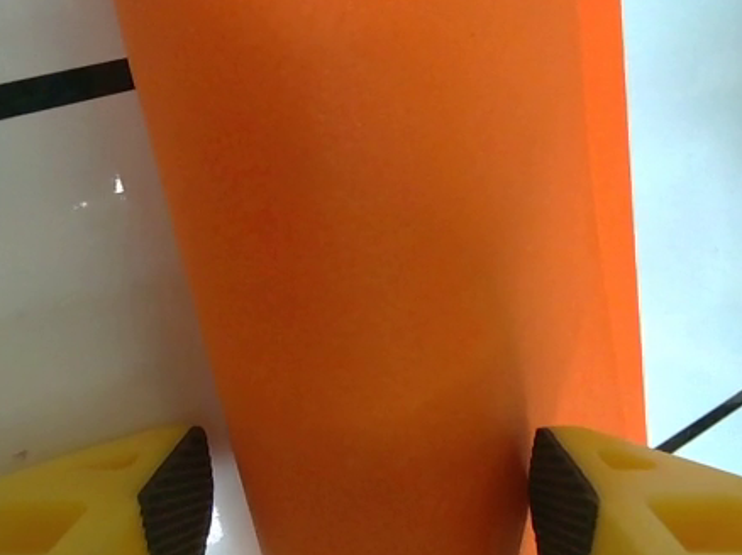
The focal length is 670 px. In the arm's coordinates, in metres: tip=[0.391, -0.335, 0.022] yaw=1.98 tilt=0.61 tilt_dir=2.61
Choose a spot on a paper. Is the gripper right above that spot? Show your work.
Paper: at (365, 141)
Spot straight below the gripper: (371, 455)
Offset right in the picture ≈ -0.005 m
Offset up in the picture ≈ 0.045 m
Picture right, in the arm's axes = (cos(yaw), sin(yaw)) = (cos(1.98), sin(1.98)) = (-0.398, 0.917)
Picture up, in the arm's axes = (-sin(yaw), cos(yaw)) = (-0.917, -0.398)
Move = offset right × picture right + offset up × picture up = -0.005 × (-0.398, 0.917) + 0.045 × (-0.917, -0.398) = (-0.039, -0.022) m
New position = tip + move = (0.391, -0.335) + (-0.039, -0.022) = (0.352, -0.357) m
Length of the move = √((-0.039)² + (-0.022)²) = 0.045 m
Lined up (within 0.02 m)? 0.045 ≥ 0.02, so no
